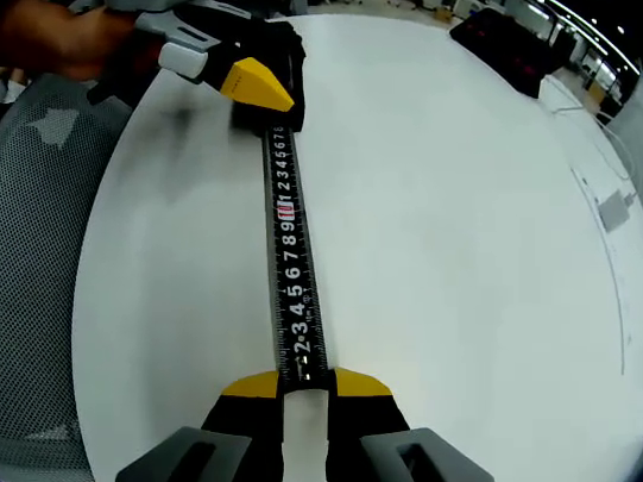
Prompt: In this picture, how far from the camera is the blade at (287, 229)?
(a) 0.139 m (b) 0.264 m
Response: (a)

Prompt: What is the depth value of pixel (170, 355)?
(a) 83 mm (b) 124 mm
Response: (b)

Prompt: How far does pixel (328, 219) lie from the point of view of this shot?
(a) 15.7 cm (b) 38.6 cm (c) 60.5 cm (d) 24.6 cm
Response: (a)

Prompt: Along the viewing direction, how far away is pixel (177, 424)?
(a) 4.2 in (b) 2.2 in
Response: (a)

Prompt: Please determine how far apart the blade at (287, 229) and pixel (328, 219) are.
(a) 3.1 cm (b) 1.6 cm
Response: (a)

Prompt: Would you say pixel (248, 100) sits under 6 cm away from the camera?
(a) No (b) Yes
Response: (a)

